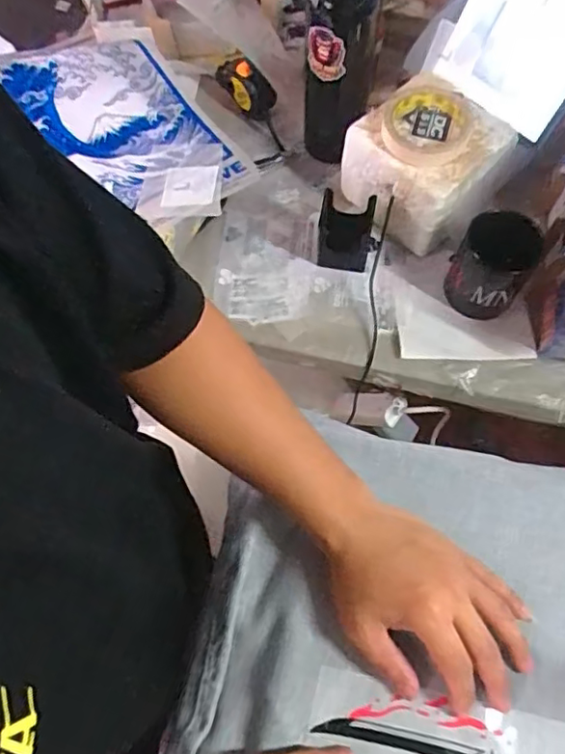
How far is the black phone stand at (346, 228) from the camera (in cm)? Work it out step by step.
Edge pixels: (373, 196), (360, 273)
Physical span: about 9.0 cm
Span in the image = sqrt((373 - 360)^2 + (273 - 196)^2) = 78 px
Focal length: about 600 px
Distance = focal length * physical span / span in the image = 600 * 9.0 / 78 = 69.2 cm
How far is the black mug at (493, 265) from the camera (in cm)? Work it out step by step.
Edge pixels: (520, 213), (464, 316)
Physical span: about 12.8 cm
Span in the image = sqrt((520 - 464)^2 + (316 - 213)^2) = 117 px
Distance = focal length * physical span / span in the image = 600 * 12.8 / 117 = 65.6 cm
